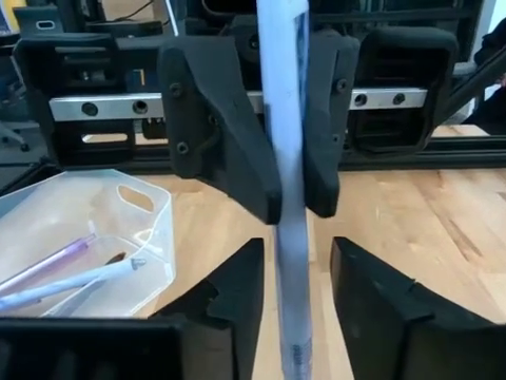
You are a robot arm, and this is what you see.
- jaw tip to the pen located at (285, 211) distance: 0.017 m
